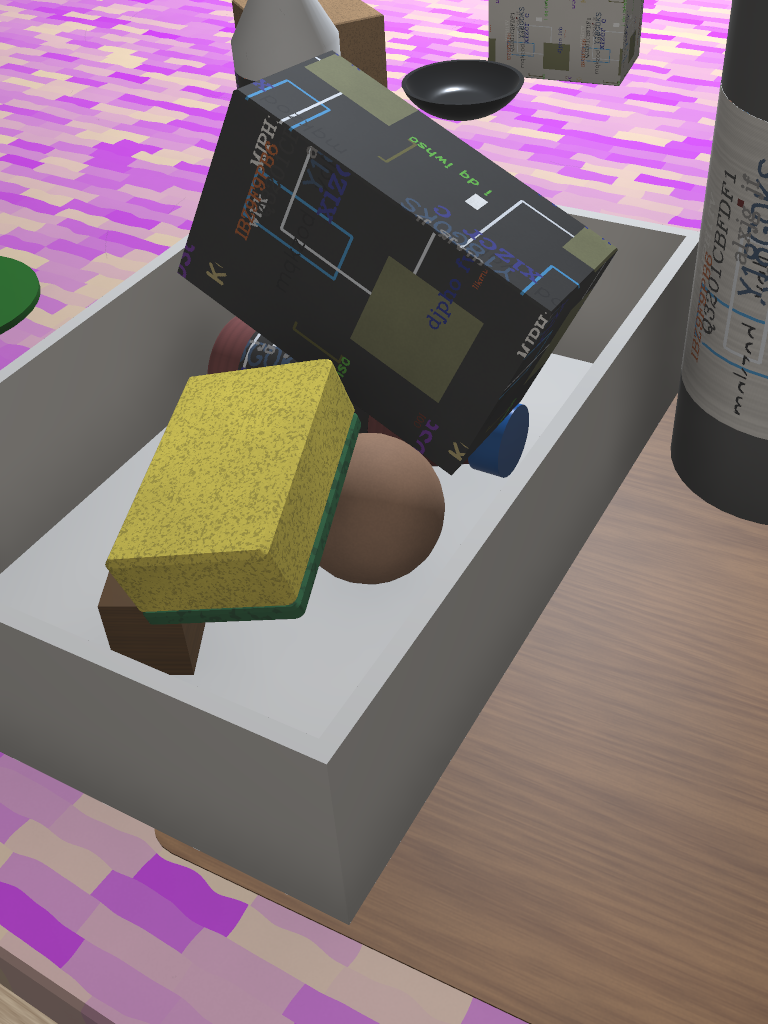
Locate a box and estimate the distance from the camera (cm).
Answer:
[387, 253], 37.4 cm

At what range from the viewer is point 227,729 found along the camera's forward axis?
0.294 m

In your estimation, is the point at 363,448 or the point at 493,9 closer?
the point at 363,448

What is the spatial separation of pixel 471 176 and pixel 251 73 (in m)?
0.266

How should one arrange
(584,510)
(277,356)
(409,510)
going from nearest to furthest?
(409,510)
(584,510)
(277,356)

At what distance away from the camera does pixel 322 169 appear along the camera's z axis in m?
0.370

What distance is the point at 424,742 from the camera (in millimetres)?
341

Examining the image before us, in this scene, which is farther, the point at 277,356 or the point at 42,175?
the point at 42,175

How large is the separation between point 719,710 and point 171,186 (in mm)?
491

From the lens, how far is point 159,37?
3.041ft

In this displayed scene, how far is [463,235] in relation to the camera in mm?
365

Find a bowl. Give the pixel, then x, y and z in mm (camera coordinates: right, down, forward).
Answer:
(462, 88), at (54, -294, 795)

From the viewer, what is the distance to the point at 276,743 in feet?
0.936

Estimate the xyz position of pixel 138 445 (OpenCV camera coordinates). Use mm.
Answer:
(-107, -29, 498)

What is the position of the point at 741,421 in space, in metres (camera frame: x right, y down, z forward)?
(0.132, -0.034, 0.425)

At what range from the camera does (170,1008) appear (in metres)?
0.313

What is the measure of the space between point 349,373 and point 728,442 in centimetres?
14.7

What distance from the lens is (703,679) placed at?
39.0cm

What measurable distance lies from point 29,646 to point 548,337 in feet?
0.639
